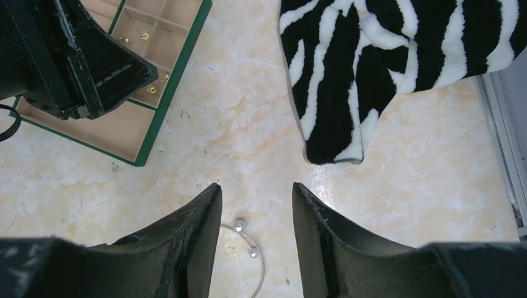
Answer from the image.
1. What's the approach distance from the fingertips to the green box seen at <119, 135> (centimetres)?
approx. 13.9 cm
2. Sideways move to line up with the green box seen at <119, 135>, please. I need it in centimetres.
16.7 cm to the left
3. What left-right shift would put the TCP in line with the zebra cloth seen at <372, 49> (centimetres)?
12.3 cm to the right
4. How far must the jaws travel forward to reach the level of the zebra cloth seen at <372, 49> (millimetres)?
approx. 190 mm
